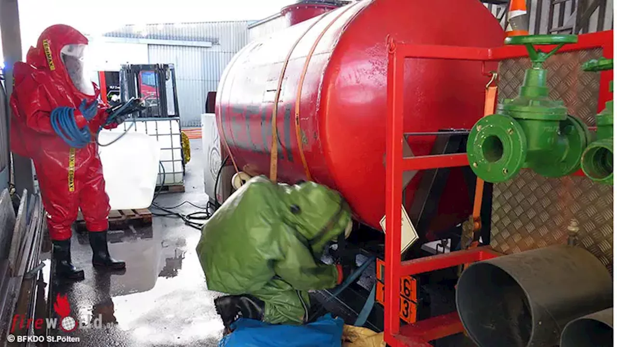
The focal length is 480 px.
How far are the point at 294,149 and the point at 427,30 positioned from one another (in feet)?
3.27

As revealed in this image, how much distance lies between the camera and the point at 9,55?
15.9 ft

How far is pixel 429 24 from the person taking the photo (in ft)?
8.36

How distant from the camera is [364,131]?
2.48 meters

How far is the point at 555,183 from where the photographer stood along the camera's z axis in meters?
2.00

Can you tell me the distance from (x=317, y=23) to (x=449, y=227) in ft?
5.08

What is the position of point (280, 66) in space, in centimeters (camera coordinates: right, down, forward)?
(-19, -72, 319)

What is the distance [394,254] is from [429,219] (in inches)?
29.9

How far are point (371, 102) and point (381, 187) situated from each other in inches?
18.6

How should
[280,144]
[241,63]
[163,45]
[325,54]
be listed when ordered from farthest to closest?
[163,45], [241,63], [280,144], [325,54]

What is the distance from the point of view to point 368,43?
2461 millimetres

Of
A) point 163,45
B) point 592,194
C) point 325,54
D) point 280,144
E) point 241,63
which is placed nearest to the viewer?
point 592,194

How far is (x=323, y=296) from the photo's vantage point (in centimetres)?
367

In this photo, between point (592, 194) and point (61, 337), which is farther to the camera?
point (61, 337)

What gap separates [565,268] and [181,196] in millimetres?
6575

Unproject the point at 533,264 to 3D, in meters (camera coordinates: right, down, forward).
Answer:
(0.75, 0.30, 1.58)

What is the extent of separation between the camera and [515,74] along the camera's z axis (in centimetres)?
217

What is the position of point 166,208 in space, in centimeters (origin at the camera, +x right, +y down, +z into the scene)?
(-196, 49, 656)

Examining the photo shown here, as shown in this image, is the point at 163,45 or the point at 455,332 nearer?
the point at 455,332

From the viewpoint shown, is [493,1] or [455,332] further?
[493,1]

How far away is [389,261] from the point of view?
1.96 m

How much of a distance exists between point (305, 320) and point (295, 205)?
77 cm

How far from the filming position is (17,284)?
9.07ft
